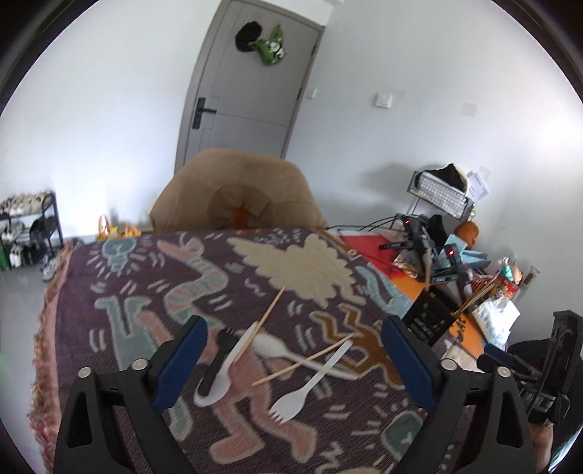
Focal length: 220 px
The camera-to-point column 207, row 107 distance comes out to 122.1 centimetres.
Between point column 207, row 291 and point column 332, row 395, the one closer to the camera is point column 332, row 395.
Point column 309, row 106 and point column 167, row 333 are 173.5 centimetres apart.
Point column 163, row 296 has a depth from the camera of 30.2 centimetres.
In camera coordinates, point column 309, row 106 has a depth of 144.5 centimetres.
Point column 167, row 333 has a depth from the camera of 25.4 centimetres.
